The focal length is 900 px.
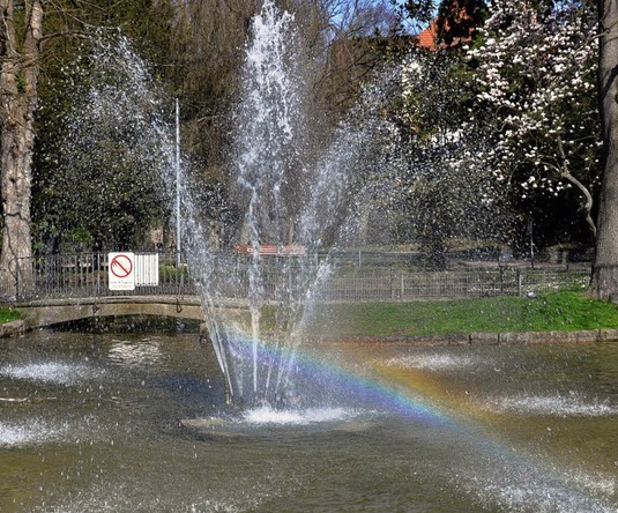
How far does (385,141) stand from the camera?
33.1 meters

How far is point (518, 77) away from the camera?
98.2 feet

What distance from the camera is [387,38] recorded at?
100ft

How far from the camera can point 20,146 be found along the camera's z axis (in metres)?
25.3

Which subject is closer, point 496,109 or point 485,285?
point 485,285

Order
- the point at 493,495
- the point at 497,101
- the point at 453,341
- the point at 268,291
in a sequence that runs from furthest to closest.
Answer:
the point at 497,101 > the point at 268,291 > the point at 453,341 > the point at 493,495

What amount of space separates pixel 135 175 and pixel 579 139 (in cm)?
1584

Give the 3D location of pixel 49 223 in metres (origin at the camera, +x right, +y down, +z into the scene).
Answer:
(-9.42, -1.19, 32.49)

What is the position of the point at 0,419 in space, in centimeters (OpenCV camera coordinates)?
(-417, 221, 1205)

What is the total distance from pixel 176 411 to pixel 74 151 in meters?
21.8

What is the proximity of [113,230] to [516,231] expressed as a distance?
1941cm

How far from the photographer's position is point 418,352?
18463 mm

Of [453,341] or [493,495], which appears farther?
[453,341]

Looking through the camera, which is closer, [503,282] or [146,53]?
[503,282]

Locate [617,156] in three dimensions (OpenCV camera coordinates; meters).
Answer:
(7.73, -2.50, 22.76)

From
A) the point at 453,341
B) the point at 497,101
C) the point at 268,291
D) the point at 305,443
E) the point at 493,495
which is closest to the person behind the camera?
the point at 493,495

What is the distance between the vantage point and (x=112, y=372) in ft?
52.9

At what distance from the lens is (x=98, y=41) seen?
2902 centimetres

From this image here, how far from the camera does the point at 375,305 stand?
22.8 metres

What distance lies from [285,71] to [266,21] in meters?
2.22

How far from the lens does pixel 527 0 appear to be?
26764 mm

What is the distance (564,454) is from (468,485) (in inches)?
69.8

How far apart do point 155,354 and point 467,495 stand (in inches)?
433
